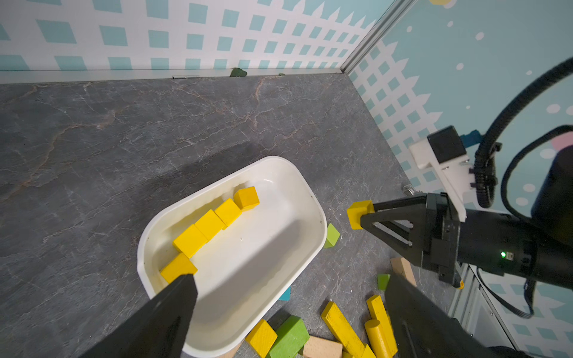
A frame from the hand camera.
Operator: Do you know how far the fingertips are from the yellow block at (180, 266)? Answer in cm. Roughly is fine.
Robot: 21
Operator: If the gripper were to line up with the white tray at (251, 261), would it shift left or right?
Robot: left
Operator: How far in front of the tool tip does the white tray at (251, 261) sit along the approach axis, ignoring sideways offset? Answer in cm. Roughly is fine.
Robot: 16
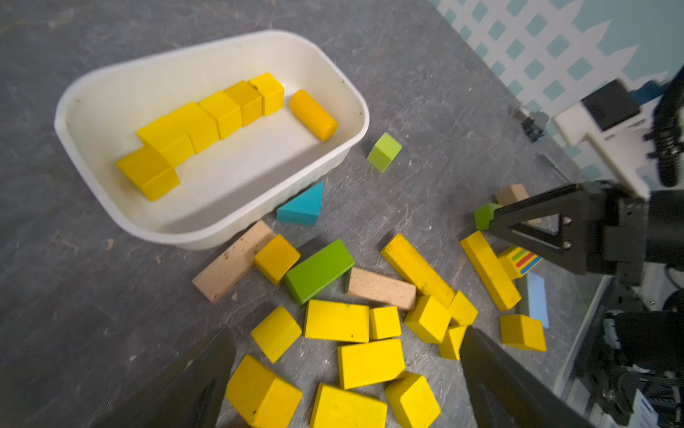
Operator: Do you know how far the fingertips are from the cube at (146, 168)? Answer in cm. Roughly is fine.
Robot: 22
Operator: If the gripper were to line up with the white tub at (257, 167), would it shift left or right?
Robot: left
Operator: How far in front of the tool tip does the white tub at (257, 167) sit along the approach axis, ignoring sideways offset? Answer in cm. Roughly is fine.
Robot: 20
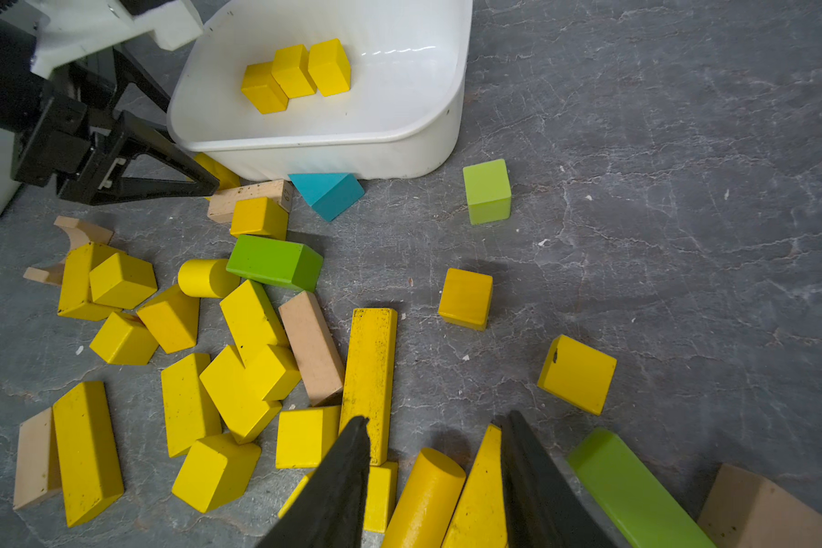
Operator: Do you know how far the fingertips are from the yellow cylinder at (427, 501)? Answer in cm. Roughly is fine.
Robot: 10
Operator: If the gripper were to line up with the green cube at (488, 187), would it shift left or right?
Robot: right
Operator: How far in front of the tool tip does the green cube at (488, 187) sit along the approach axis, ignoring sideways offset? Answer in cm. Roughly is fine.
Robot: 15
